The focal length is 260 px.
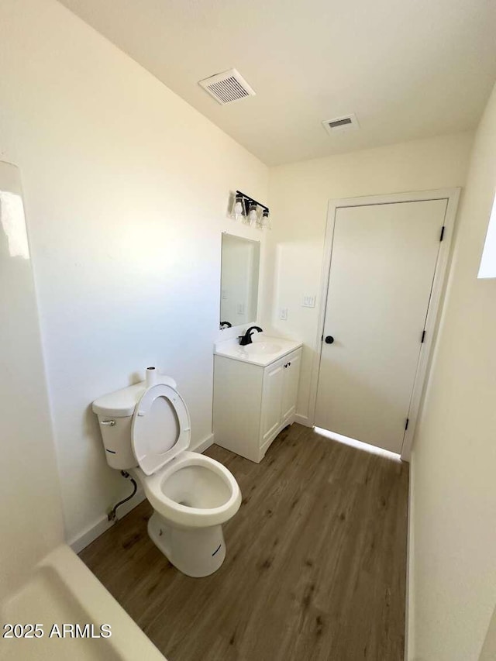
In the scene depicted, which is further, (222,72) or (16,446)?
(222,72)

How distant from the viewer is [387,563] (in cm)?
141

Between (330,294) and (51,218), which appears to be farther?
(330,294)

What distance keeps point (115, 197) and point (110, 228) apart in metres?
0.17

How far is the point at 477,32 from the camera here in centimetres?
106

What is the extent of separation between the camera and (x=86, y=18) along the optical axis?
109 centimetres

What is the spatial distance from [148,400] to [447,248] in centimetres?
222

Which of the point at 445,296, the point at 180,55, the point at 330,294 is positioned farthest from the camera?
the point at 330,294

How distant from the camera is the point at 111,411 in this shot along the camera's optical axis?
51.4 inches

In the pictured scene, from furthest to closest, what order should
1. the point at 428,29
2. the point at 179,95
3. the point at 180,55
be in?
the point at 179,95, the point at 180,55, the point at 428,29

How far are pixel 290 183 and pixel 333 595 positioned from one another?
2852 mm

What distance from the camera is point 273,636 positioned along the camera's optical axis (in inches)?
43.3

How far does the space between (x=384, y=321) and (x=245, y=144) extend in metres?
1.80

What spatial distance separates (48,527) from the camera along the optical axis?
1259 mm

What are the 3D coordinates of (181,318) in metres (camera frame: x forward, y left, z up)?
(1.82, 0.46, 0.09)

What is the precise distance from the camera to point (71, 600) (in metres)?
1.13

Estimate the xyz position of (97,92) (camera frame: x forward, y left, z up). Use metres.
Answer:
(1.19, 0.68, 1.08)

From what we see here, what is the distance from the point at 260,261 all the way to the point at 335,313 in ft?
2.89

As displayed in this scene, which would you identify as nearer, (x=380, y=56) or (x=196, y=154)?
(x=380, y=56)

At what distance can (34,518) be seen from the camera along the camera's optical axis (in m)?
1.20

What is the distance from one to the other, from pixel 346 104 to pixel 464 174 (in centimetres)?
96

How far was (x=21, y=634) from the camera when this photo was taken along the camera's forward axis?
3.44 ft

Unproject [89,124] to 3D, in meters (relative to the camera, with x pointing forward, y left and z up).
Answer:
(1.19, 0.71, 0.93)
